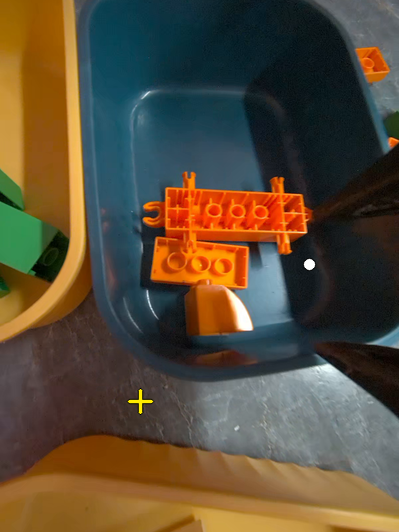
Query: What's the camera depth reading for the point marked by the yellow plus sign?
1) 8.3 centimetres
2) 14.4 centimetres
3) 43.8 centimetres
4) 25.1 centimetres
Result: 2
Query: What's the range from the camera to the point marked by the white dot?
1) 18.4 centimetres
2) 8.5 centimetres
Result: 1
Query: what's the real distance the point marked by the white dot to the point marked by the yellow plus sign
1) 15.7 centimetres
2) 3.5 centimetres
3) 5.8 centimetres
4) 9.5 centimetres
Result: 1
